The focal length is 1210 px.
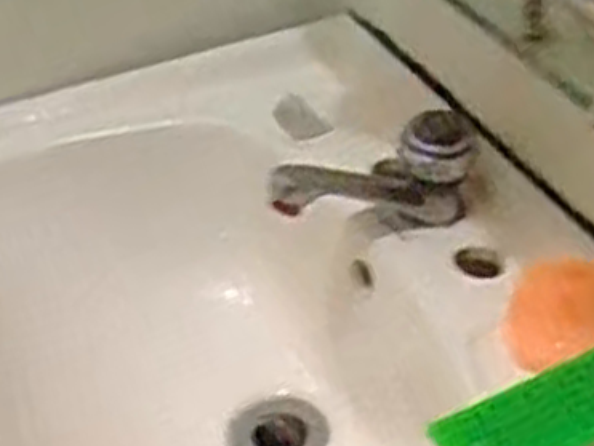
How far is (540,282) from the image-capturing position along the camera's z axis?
2.041 ft

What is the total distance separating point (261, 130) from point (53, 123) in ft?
0.461

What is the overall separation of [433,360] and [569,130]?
17.0 cm

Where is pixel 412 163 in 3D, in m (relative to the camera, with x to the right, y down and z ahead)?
(0.066, -0.034, 0.698)

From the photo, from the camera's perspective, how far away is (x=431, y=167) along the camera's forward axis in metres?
0.699

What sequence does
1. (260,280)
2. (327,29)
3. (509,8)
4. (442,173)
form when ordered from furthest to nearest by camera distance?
(327,29)
(260,280)
(442,173)
(509,8)

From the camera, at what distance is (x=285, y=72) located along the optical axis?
2.853 feet

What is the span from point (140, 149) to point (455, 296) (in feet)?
0.860

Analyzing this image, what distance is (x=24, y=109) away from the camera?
85.6 cm

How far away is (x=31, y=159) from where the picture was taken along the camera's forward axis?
33.86 inches

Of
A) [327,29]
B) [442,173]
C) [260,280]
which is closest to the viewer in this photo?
[442,173]

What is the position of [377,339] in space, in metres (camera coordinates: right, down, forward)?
(0.049, 0.072, 0.749)

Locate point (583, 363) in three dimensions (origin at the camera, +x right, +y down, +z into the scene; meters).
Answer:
(0.140, 0.069, 0.584)

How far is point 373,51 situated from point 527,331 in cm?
31.1

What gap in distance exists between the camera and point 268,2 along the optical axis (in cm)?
109.3

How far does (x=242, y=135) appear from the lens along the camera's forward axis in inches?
33.58

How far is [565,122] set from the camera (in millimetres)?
693

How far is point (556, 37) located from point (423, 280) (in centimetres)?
28.1

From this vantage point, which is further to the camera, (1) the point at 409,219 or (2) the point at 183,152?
(2) the point at 183,152

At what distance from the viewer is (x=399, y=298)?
2.394 ft

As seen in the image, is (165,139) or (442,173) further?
(165,139)

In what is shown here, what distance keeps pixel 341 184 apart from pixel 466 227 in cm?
8.7
